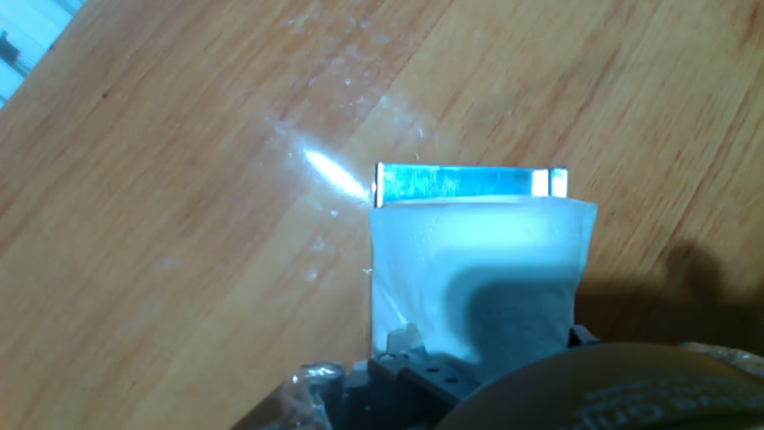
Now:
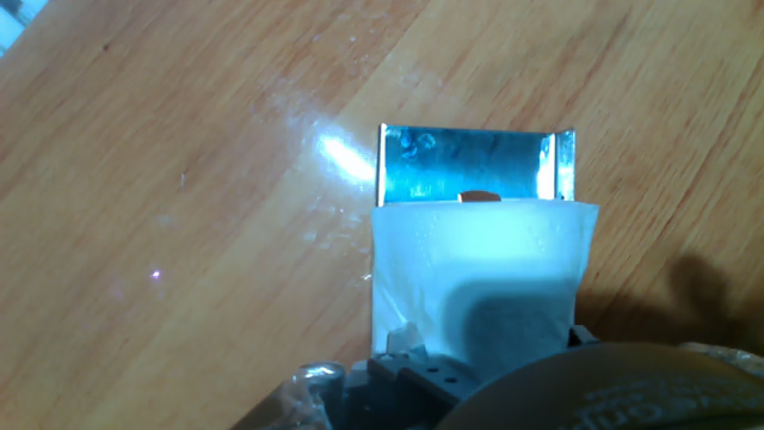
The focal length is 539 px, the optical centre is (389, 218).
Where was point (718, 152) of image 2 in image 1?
[708, 183]
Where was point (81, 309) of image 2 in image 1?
[89, 354]
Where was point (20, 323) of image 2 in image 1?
[29, 368]
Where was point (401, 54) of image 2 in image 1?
[396, 95]
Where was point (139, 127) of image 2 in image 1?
[140, 173]
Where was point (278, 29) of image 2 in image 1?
[274, 73]
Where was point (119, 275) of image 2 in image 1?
[125, 319]
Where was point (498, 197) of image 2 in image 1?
hidden
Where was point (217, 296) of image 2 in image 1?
[222, 338]
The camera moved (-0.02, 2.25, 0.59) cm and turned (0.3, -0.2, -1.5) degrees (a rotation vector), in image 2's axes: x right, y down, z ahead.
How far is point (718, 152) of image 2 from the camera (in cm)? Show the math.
In image 1: (708, 183)
Lens distortion: small
With the camera's turn undone = (708, 183) rotated by (-0.3, 0.2, 1.5) degrees = (711, 194)
Disparity in y = 194 - 152 = 42 px
Pixels from centre = 194 - 218 = -24 px
Depth = (focal length · move down - pixels from centre · move ahead) / disparity = (539 · 2.25 - (-24) · 0.59) / 42 = (1212.75 - (-14.16)) / 42 = 1226.91 / 42 = 29.2 cm
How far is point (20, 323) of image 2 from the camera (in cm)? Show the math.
In image 1: (29, 368)
Lens distortion: small
With the camera's turn undone = (29, 368) rotated by (-0.3, 0.2, 1.5) degrees = (27, 361)
Disparity in y = 361 - 323 = 38 px
Pixels from centre = 361 - 218 = 143 px
Depth = (focal length · move down - pixels from centre · move ahead) / disparity = (539 · 2.25 - 143 · 0.59) / 38 = (1212.75 - 84.37) / 38 = 1128.38 / 38 = 29.7 cm
